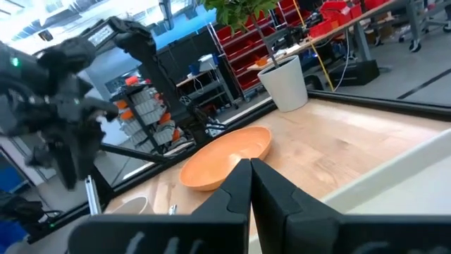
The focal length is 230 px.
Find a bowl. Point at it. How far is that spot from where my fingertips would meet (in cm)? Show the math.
Where the fingertips would meet: pixel (249, 167), depth ≈ 10.9 cm
Bowl: pixel (244, 144), depth ≈ 60.0 cm
Forward = object depth - fingertip depth = 60.0 - 10.9 = 49.1 cm
Right of the fingertips ≈ 3.7 cm
Down from the fingertips ≈ 2.4 cm
Distance = sqrt(forward^2 + right^2 + down^2) = sqrt(49.1^2 + 3.7^2 + 2.4^2) = 49.3 cm
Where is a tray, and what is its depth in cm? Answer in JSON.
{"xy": [404, 188], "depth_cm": 26.8}
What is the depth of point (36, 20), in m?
3.941
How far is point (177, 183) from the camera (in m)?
0.601
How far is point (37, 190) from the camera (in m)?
3.842
